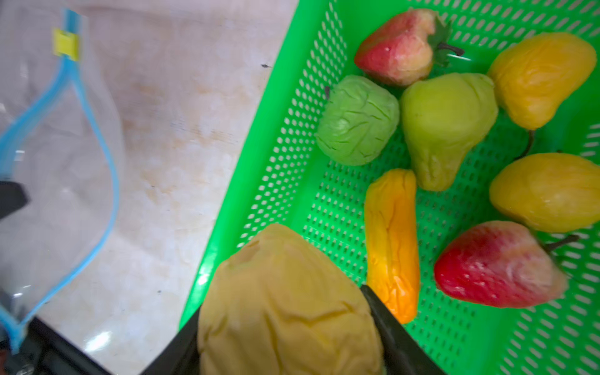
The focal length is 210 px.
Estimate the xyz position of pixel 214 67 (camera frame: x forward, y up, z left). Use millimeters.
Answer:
(270, 132, 99)

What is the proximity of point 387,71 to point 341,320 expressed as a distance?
19.1 centimetres

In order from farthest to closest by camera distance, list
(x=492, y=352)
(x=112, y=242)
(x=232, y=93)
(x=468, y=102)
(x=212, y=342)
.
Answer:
(x=112, y=242), (x=232, y=93), (x=492, y=352), (x=468, y=102), (x=212, y=342)

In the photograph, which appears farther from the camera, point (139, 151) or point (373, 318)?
point (139, 151)

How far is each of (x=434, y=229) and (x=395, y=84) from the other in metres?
0.133

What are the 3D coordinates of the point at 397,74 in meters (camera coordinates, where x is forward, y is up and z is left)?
(0.185, 0.085, -0.093)

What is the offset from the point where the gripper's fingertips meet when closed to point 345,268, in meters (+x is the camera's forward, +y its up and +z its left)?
(0.119, -0.036, -0.055)

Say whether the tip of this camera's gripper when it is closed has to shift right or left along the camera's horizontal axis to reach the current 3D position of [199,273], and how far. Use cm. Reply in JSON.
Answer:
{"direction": "left", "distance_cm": 6.5}

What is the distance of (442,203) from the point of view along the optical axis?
0.196 metres

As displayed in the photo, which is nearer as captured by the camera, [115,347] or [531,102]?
[531,102]

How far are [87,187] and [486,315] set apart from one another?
489 mm

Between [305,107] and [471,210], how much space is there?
0.174 metres

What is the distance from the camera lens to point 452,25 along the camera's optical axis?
18.4 cm

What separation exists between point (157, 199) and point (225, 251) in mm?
181

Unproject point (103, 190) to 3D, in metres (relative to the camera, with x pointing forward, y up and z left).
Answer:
(0.295, -0.018, 0.264)

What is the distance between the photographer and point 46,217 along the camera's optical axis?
12.43 inches

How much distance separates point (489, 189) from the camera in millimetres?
179

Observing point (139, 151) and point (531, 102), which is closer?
point (531, 102)

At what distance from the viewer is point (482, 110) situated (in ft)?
0.470

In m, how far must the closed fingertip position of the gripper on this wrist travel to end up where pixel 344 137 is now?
0.111

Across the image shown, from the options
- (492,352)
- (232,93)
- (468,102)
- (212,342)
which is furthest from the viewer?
(232,93)

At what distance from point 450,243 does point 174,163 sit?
1.015 feet

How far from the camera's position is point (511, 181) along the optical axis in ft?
0.524

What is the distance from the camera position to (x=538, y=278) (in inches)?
5.39

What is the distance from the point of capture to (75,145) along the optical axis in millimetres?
314

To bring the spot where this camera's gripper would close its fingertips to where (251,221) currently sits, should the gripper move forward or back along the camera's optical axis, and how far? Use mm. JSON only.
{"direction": "forward", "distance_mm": 68}

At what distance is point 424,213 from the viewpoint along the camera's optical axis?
0.199 metres
